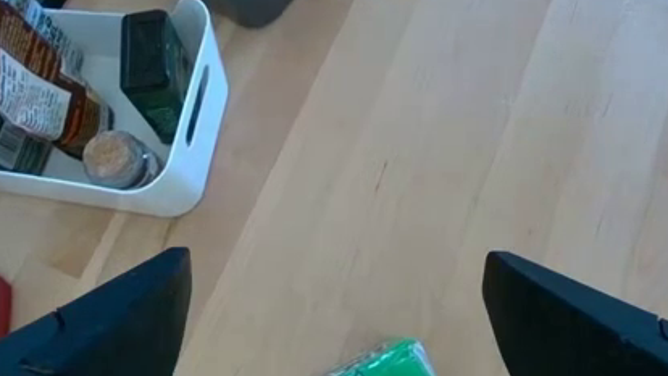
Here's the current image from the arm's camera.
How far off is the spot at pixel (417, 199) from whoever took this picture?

~362 mm

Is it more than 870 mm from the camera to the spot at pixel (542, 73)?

No

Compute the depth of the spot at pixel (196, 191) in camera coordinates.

~355 mm

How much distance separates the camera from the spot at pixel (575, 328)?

~80 mm

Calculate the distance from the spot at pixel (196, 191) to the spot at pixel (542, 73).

~261 mm

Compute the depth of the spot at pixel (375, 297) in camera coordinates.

~343 mm

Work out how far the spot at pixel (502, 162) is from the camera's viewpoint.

~368 mm

